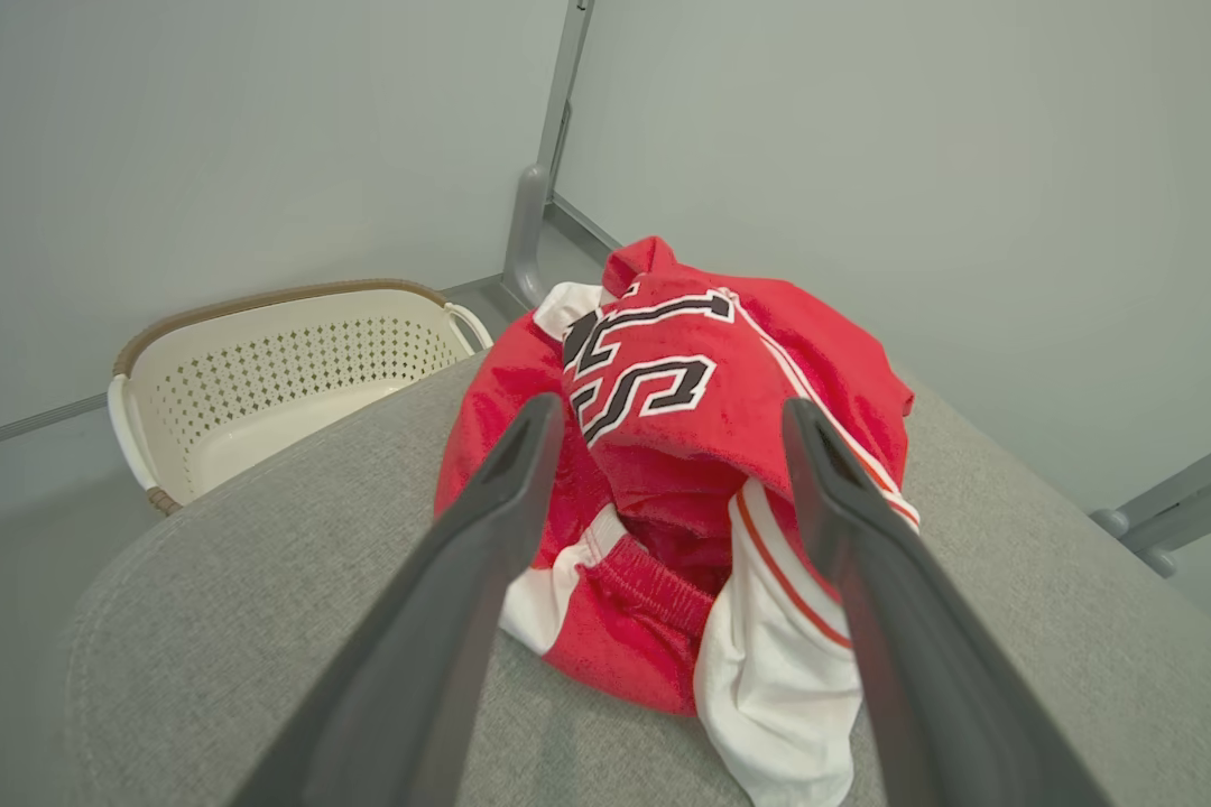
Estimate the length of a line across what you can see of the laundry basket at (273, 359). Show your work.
Real size ~ 30.7 cm
Opposite edges: (117, 442), (419, 283)
Apparent size = sqrt((419 - 117)**2 + (442 - 283)**2) = 341 px
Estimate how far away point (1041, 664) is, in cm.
27.3
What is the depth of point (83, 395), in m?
0.469
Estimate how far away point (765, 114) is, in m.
0.702
